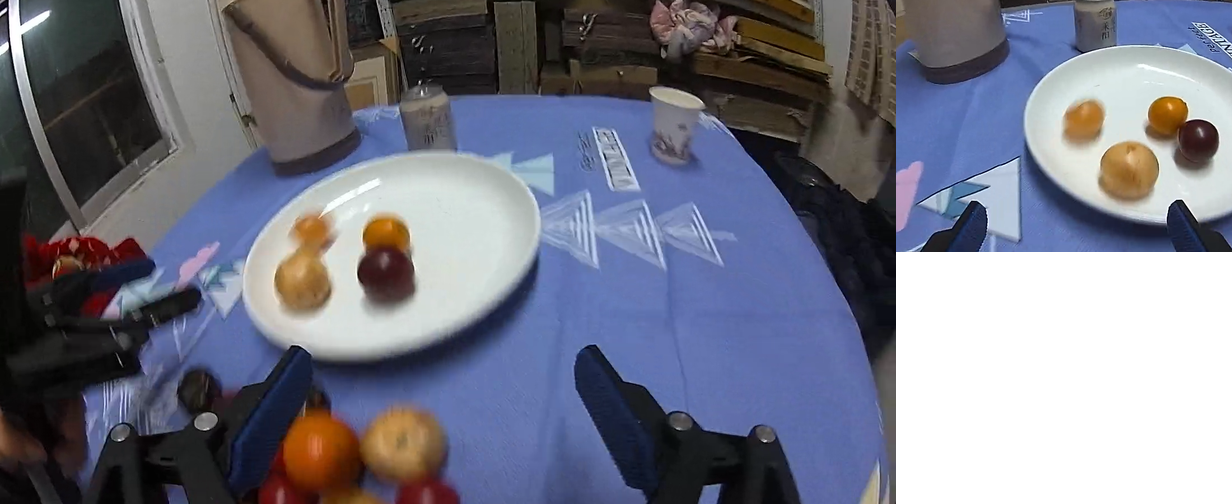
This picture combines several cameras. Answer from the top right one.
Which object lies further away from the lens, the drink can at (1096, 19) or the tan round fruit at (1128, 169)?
the drink can
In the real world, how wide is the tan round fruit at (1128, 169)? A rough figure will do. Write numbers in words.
four centimetres
